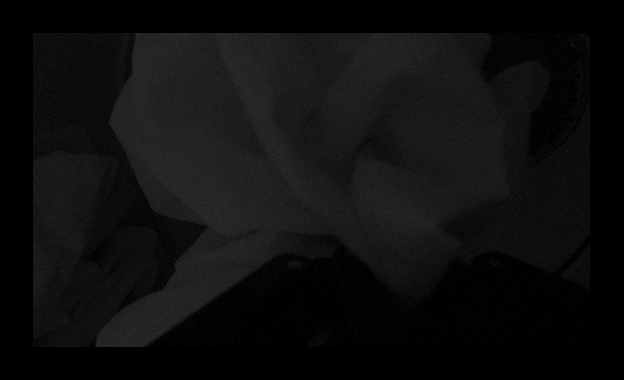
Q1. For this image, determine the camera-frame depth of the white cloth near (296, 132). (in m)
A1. 0.125 meters

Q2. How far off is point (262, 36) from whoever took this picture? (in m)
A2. 0.121 meters

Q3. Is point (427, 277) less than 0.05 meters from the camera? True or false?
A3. False

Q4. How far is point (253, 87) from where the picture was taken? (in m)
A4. 0.120 meters

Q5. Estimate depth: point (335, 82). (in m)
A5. 0.129 meters

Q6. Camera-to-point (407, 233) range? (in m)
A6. 0.114 meters

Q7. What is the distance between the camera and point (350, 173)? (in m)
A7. 0.131 meters

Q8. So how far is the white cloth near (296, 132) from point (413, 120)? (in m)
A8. 0.038 meters

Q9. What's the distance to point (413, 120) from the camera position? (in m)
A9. 0.128 meters

